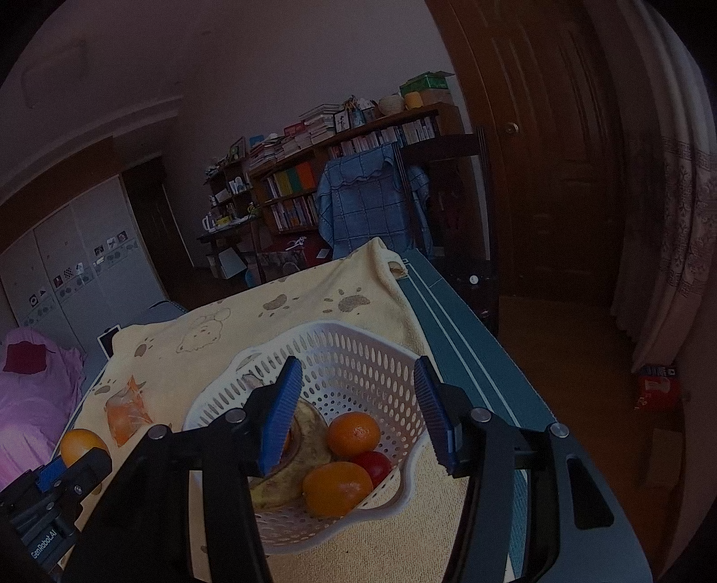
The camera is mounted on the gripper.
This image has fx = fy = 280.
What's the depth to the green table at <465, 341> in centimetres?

That's 28.5 cm.

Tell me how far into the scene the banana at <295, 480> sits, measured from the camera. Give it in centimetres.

I'd estimate 14.9 cm.

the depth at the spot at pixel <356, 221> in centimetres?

The camera is 136.9 cm from the spot at pixel <356, 221>.

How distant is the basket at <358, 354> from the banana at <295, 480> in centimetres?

Estimated: 11.6 cm.

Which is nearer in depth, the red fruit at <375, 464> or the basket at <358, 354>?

Should be the red fruit.

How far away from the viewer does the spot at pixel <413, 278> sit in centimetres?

43.5 cm.

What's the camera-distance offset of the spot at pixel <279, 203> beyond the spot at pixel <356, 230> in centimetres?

It's 65.7 cm deeper.

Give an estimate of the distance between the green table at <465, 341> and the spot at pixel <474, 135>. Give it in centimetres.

91.9 cm or so.

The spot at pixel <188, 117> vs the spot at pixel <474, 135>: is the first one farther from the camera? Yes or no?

yes

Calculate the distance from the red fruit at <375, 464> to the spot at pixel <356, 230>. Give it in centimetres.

Estimated: 130.4 cm.

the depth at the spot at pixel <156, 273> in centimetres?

Approximately 309.2 cm.

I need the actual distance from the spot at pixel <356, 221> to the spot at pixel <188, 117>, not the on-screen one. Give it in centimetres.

Around 329.1 cm.

